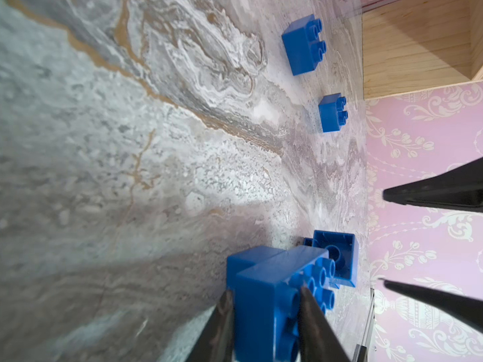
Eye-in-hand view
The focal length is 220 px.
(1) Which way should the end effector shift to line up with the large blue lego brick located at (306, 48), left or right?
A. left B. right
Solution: B.
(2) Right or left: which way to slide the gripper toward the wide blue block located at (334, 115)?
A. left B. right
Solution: B.
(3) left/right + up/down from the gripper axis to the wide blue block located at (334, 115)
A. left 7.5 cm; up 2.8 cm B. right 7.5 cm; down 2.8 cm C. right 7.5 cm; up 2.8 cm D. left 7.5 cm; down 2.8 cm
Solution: C.
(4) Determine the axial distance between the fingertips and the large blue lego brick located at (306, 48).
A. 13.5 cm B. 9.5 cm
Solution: A.
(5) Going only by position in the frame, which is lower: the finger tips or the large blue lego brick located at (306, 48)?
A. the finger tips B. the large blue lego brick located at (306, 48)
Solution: A.
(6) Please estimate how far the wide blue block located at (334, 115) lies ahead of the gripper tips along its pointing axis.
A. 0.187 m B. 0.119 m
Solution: A.
